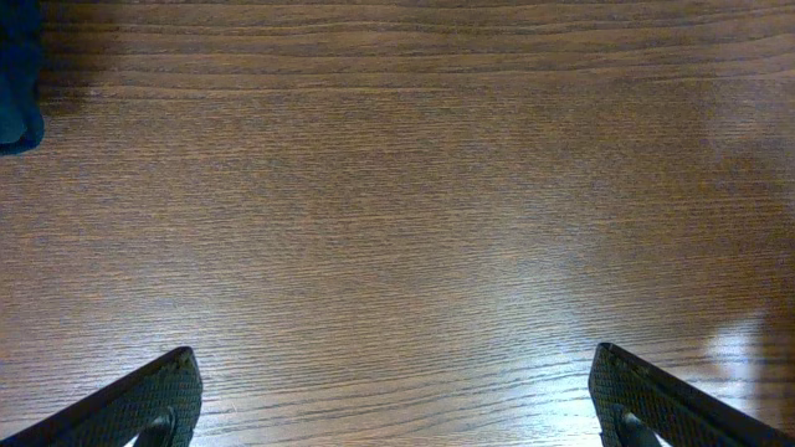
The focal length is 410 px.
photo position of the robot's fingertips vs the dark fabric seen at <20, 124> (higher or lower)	lower
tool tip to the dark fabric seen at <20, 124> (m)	0.15
